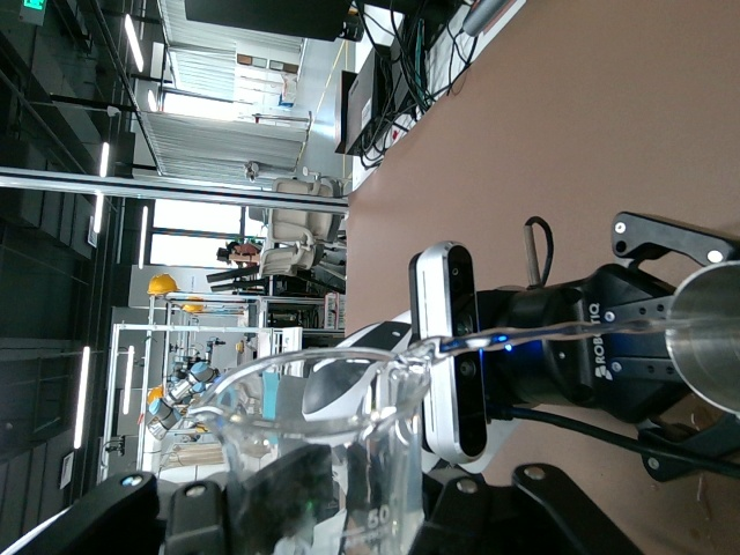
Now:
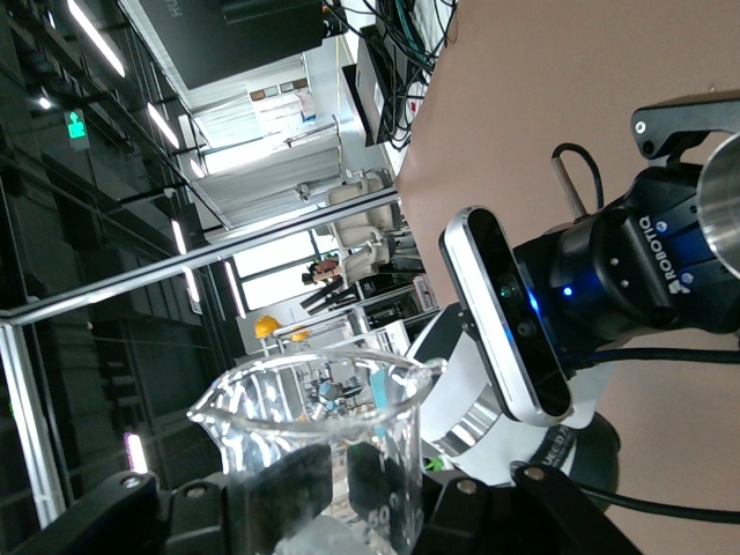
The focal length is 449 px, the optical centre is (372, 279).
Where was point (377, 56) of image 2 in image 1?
[380, 75]
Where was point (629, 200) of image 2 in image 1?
[587, 285]
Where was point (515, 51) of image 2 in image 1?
[506, 125]
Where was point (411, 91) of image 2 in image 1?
[398, 120]
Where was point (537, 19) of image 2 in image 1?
[535, 106]
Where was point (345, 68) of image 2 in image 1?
[344, 73]
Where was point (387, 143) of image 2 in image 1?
[357, 158]
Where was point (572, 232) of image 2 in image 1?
[527, 296]
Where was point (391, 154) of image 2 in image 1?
[356, 169]
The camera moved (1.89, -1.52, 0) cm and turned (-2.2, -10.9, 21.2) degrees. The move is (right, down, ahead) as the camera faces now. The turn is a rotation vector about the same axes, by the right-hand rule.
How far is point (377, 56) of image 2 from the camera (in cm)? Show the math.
In image 1: (380, 75)
Lens distortion: small
Corrected for the turn = (380, 75) rotated by (2.2, 10.9, -21.2) degrees = (385, 48)
Parallax in x = 385 - 377 = 8 px, too small to triangulate
Estimated depth ≈ 97.5 cm
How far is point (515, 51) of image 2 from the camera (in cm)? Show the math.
In image 1: (506, 125)
Lens distortion: small
Corrected for the turn = (506, 125) rotated by (2.2, 10.9, -21.2) degrees = (531, 37)
Parallax in x = 531 - 515 = 16 px
Pixels from centre = 531 - 372 = 159 px
Depth = (focal length × move right - pixels from centre × move ahead) / parallax = (449 × 1.89 - 159 × 0) / 16 = (848.61 - 0) / 16 = 848.61 / 16 = 53.0 cm
